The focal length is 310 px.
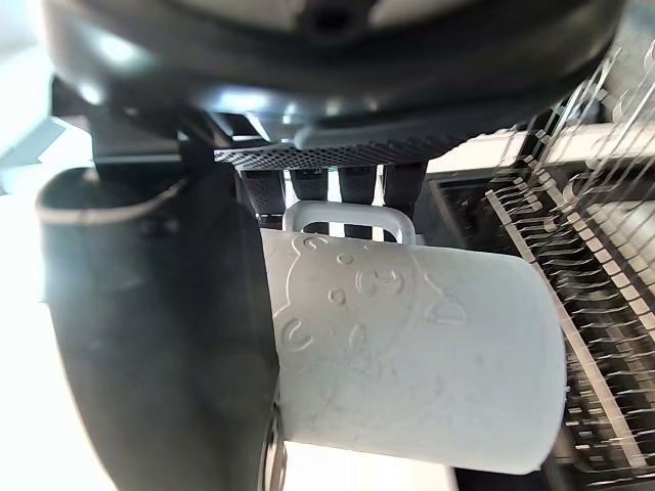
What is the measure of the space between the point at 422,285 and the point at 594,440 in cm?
39.4

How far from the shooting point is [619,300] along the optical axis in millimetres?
411

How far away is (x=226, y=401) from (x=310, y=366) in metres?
0.024

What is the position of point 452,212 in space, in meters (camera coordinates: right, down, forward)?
(0.211, -0.069, 0.540)

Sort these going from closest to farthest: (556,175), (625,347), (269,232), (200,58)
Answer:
(200,58) < (269,232) < (625,347) < (556,175)

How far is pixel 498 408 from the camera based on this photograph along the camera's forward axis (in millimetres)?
73

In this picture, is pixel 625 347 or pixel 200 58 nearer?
pixel 200 58

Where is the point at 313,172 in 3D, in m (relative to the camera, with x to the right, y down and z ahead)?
(-0.007, -0.028, 0.108)

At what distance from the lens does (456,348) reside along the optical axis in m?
0.076

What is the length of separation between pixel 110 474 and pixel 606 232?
64.5 cm

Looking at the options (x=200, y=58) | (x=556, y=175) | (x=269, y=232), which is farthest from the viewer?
(x=556, y=175)

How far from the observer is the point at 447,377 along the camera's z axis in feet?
0.243

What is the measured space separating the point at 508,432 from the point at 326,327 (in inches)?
1.93

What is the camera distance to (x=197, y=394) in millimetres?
50

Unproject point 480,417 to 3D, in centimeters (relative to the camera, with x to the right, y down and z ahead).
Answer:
(3.5, 3.9, 7.3)

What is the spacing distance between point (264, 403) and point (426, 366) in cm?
3.8

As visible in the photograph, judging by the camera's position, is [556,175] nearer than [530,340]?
No

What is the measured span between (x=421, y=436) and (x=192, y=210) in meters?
0.071

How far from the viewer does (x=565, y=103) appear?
45.4 centimetres

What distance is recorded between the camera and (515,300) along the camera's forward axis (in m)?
0.081

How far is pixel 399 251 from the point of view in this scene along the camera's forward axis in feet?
0.305

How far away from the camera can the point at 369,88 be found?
0.150 ft
